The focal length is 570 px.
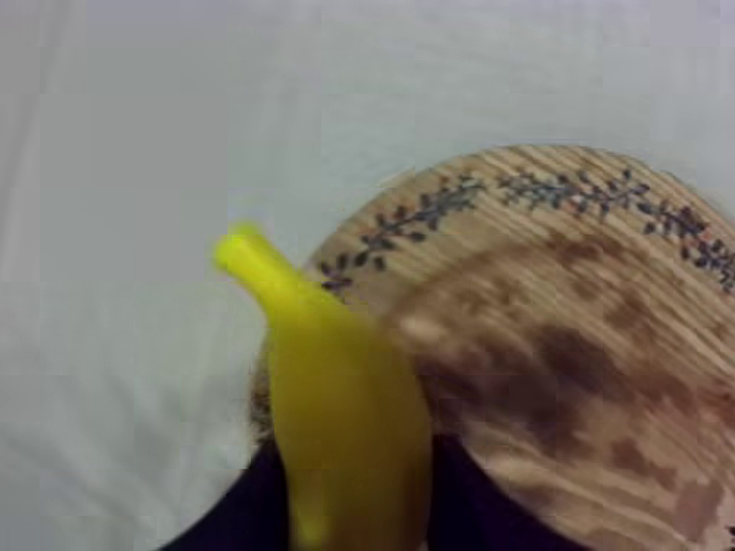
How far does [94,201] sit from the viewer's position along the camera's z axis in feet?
1.27

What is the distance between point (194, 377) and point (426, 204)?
188 mm

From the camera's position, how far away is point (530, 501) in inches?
11.79

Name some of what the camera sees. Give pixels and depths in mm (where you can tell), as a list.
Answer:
- round wooden board (584, 337): 292 mm
- yellow toy banana (344, 412)

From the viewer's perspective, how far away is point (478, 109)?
31.2 centimetres

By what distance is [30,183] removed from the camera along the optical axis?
37.1cm

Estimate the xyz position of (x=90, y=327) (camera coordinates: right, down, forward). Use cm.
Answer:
(-20.6, 3.9, 38.7)

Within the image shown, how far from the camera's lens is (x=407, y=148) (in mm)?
324

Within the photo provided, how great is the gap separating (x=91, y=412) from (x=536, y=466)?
0.32 metres

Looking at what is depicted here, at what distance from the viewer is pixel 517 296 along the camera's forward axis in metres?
0.30

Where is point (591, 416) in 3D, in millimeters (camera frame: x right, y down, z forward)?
(125, 78, 291)

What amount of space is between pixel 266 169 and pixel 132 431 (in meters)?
0.21

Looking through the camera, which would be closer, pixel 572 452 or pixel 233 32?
pixel 572 452

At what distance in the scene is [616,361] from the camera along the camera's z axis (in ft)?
0.94

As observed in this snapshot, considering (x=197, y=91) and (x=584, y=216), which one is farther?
(x=197, y=91)

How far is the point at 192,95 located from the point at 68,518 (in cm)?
35.6

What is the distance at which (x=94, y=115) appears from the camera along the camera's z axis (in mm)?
378

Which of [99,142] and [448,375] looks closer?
[448,375]
